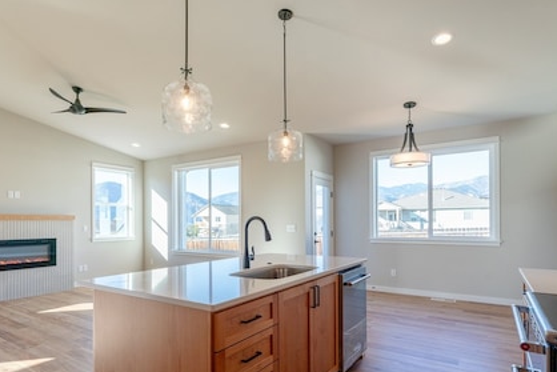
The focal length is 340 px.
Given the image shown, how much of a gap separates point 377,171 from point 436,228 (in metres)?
1.33

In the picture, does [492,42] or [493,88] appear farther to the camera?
[493,88]

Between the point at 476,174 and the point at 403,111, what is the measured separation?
1.62m

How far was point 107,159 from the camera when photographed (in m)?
7.00

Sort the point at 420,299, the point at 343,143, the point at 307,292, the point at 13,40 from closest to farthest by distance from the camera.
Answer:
the point at 307,292 → the point at 13,40 → the point at 420,299 → the point at 343,143

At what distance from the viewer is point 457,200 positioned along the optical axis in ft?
17.9

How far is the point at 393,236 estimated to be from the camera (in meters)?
5.84

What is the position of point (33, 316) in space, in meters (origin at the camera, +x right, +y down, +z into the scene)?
(-3.29, 1.76, 4.15)

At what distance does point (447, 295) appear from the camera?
17.4ft

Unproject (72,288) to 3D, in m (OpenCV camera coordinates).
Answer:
(-3.88, 1.93, 5.91)

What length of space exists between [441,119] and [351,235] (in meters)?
2.33

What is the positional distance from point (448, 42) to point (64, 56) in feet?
13.5

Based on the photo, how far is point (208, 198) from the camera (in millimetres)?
6858

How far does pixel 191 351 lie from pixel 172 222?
6.10 m

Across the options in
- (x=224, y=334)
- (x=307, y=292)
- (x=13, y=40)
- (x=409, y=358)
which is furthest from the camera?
(x=13, y=40)

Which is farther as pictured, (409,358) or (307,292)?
(409,358)

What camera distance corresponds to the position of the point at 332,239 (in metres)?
6.29

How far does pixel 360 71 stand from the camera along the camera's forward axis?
3.87 m

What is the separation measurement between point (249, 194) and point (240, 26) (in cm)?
343

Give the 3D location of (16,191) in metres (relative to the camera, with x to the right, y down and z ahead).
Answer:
(-4.50, 0.10, 5.49)

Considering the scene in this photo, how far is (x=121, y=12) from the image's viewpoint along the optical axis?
3.19 metres

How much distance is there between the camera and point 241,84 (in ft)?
14.1

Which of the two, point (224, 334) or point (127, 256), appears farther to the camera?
point (127, 256)
